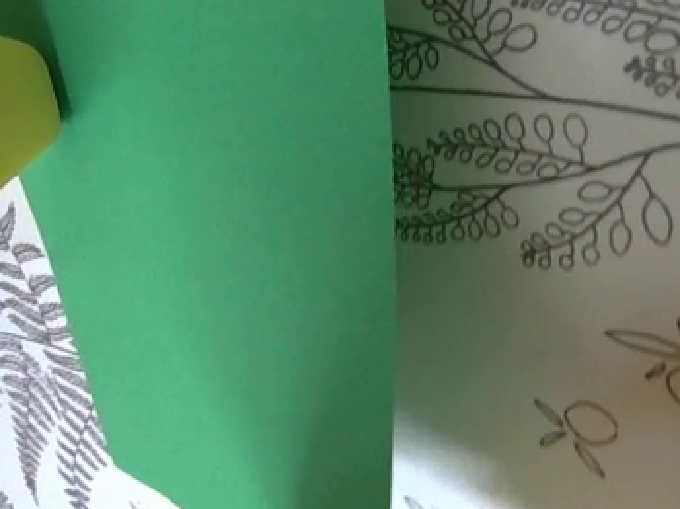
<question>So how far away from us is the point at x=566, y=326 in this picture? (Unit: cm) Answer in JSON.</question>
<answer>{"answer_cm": 8.5}</answer>
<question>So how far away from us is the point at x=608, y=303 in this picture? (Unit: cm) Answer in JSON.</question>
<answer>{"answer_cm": 8.1}</answer>
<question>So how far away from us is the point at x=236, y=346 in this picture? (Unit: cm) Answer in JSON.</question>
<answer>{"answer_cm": 10.9}</answer>
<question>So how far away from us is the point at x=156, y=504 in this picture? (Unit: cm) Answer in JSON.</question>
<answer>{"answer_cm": 15.6}</answer>
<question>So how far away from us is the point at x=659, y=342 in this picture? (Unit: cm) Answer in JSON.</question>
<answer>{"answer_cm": 7.9}</answer>
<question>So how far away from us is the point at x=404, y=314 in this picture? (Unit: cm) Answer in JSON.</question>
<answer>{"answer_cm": 9.8}</answer>
